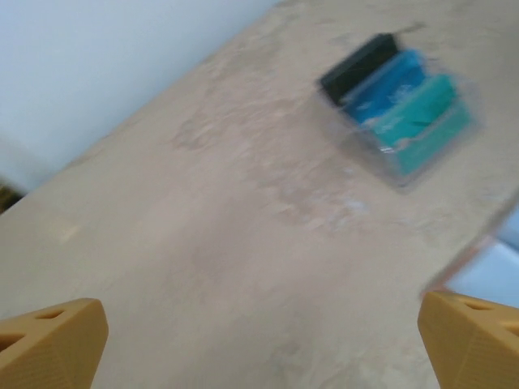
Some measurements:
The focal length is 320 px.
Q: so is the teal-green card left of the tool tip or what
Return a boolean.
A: False
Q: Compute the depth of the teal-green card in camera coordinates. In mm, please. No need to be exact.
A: 289 mm
